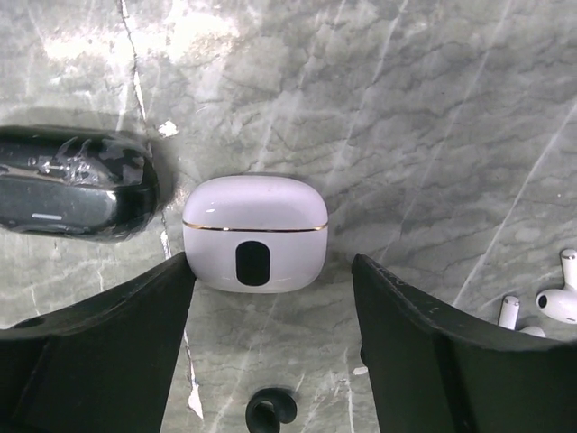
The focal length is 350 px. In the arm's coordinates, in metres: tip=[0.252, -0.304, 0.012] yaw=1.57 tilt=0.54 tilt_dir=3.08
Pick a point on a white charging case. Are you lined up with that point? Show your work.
White charging case: pixel (255, 229)
Going straight down, the gripper lands at: (273, 260)
Error right in the picture ≈ -0.006 m
Error up in the picture ≈ 0.022 m
Picture right, in the arm's axes = (cos(yaw), sin(yaw)) = (cos(1.57), sin(1.57)) = (0.001, 1.000)
Picture up, in the arm's axes = (-sin(yaw), cos(yaw)) = (-1.000, 0.001)
Move = error right * picture right + error up * picture up = -0.006 * (0.001, 1.000) + 0.022 * (-1.000, 0.001) = (-0.022, -0.006) m
Goal = tip + move = (0.252, -0.304) + (-0.022, -0.006) = (0.230, -0.310) m
Length of the move = sqrt((-0.022)^2 + (-0.006)^2) = 0.023 m
Lined up (within 0.02 m)? 0.023 >= 0.02, so no
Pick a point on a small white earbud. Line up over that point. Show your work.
Small white earbud: pixel (555, 302)
Going straight down, the gripper lands at: (273, 260)
Error right in the picture ≈ 0.119 m
Error up in the picture ≈ -0.016 m
Picture right, in the arm's axes = (cos(yaw), sin(yaw)) = (cos(1.57), sin(1.57)) = (0.001, 1.000)
Picture up, in the arm's axes = (-sin(yaw), cos(yaw)) = (-1.000, 0.001)
Move = error right * picture right + error up * picture up = 0.119 * (0.001, 1.000) + (-0.016) * (-1.000, 0.001) = (0.016, 0.119) m
Goal = tip + move = (0.252, -0.304) + (0.016, 0.119) = (0.268, -0.185) m
Length of the move = sqrt(0.016^2 + 0.119^2) = 0.120 m
Lined up before moving (within 0.02 m)? 0.120 >= 0.02, so no
